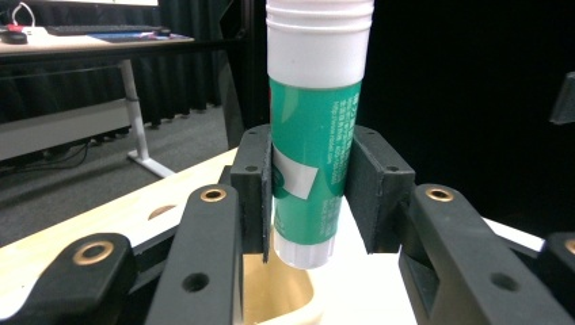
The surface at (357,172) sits 0.09 metres from the camera.
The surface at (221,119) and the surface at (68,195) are 1.26 metres apart.
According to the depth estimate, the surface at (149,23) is 2.00 metres from the camera.
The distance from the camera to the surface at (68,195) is 1.46 metres.
